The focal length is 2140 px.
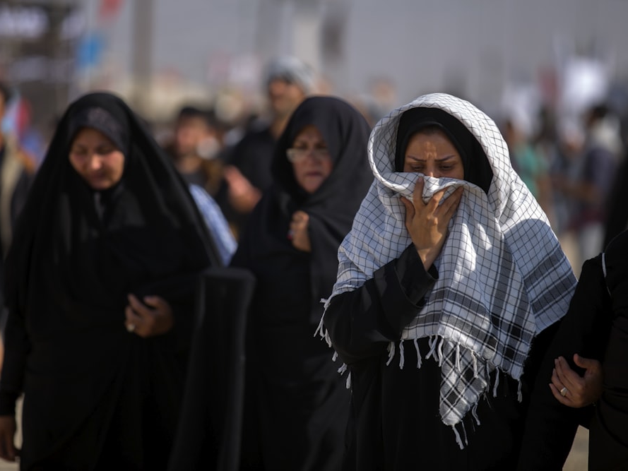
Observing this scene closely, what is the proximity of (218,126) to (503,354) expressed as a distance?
1636 cm

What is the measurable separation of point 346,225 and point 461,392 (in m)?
2.17

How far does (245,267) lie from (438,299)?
2377 mm

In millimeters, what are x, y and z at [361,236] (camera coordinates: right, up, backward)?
(130, -4, -5863)

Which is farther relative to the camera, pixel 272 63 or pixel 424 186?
pixel 272 63

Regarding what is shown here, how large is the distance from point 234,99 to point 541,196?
2246 centimetres

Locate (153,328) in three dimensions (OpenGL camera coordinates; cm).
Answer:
(-58, -34, -779)

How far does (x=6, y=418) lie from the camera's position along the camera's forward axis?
7996mm

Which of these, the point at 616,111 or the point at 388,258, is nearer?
the point at 388,258

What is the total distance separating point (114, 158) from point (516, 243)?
2.70 metres

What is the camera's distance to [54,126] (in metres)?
19.1

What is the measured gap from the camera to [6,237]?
12.2 meters

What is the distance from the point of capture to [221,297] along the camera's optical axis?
7557 mm

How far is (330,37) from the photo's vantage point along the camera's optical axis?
164 ft

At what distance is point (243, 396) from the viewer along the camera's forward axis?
7611 millimetres

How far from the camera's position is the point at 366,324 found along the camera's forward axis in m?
5.55

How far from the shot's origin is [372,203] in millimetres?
5968

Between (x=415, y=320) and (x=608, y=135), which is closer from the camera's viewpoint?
(x=415, y=320)

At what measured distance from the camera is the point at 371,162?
5.80 m

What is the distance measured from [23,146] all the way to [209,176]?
308 inches

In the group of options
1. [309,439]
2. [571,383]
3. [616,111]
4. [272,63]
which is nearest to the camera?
[571,383]

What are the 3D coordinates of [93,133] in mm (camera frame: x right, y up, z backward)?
(-818, 380, -7928)

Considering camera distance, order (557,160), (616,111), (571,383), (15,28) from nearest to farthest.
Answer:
(571,383) < (15,28) < (557,160) < (616,111)
